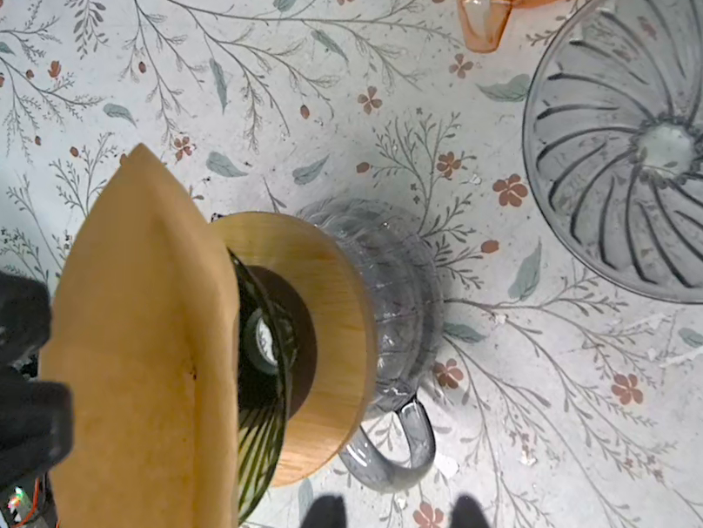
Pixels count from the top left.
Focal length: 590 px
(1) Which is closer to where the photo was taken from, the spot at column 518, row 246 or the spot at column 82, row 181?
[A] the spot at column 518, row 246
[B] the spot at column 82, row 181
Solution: A
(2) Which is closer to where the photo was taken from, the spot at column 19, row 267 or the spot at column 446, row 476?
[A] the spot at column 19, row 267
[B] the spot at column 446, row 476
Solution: B
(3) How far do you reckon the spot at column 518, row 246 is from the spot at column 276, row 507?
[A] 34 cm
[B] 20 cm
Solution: B
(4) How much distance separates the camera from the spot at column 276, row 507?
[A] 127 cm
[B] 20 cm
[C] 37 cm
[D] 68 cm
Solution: C
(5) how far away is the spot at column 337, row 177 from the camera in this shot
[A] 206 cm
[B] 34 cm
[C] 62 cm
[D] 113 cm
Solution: B
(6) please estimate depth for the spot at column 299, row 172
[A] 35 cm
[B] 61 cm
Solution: A
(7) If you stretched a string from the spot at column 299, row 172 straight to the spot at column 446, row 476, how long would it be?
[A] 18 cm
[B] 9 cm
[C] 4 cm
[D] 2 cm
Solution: A
